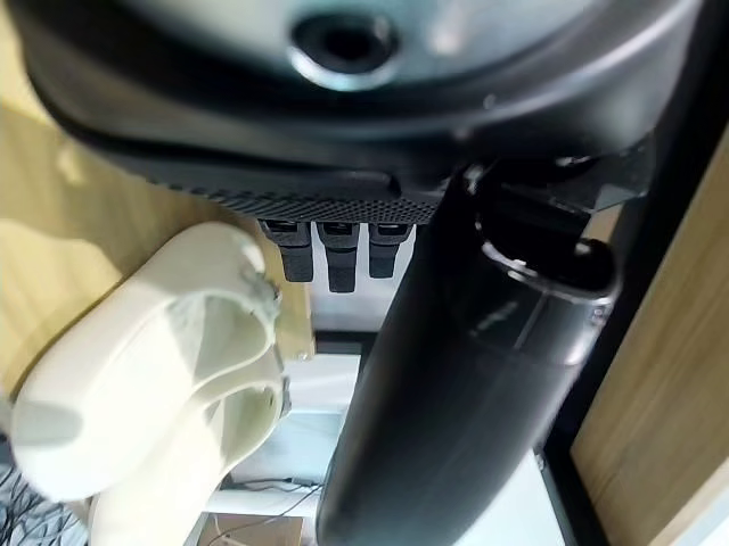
Question: Next, the distance between point <475, 488> and point <697, 287>. Report lengths in meters.
Answer: 0.223

Question: Is point <475, 488> located more distant from the camera compared to point <116, 255>? Return a boolean.
Answer: False

Question: From where the camera sits, does point <107, 212> lie nearer than point <641, 490>? Return a boolean.
Answer: True

Question: Need depth of point <697, 287> from the camera. Report lengths in meters.
Answer: 0.205

